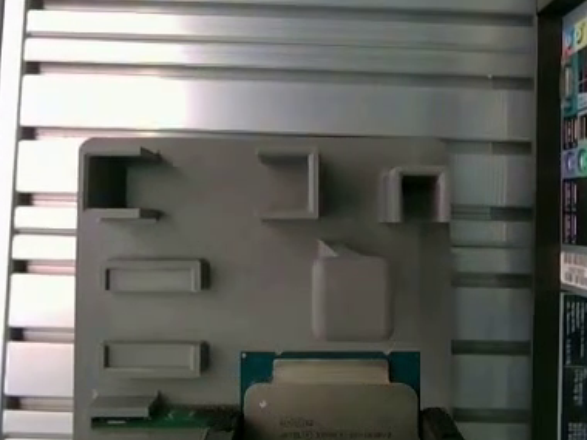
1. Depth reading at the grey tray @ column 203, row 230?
14.1 in
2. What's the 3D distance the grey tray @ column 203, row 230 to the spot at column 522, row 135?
7.8 in
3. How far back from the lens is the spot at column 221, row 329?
14.2 in
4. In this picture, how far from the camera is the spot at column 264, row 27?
14.3 in
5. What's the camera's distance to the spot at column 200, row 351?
13.7 in
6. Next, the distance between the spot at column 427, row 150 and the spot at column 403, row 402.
9.2 in
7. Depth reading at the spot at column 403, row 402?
5.8 in
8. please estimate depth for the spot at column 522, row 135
14.2 in
